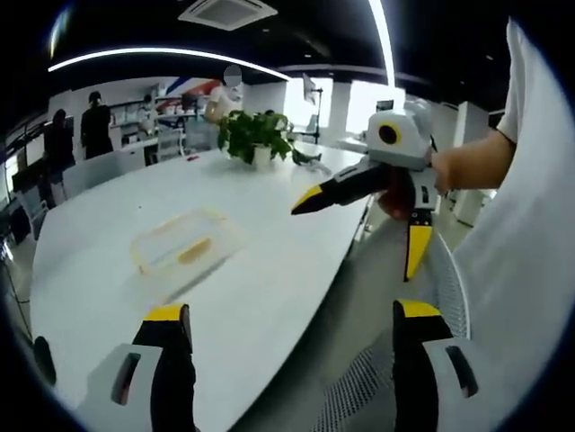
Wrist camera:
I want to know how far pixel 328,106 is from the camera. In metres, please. approx. 4.878 metres
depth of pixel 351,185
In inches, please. approx. 9.3 inches
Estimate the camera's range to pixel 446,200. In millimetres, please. approx. 3291 millimetres
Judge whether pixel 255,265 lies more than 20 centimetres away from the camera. yes
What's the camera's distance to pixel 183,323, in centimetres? approx. 7.5 centimetres
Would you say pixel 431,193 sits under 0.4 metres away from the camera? yes
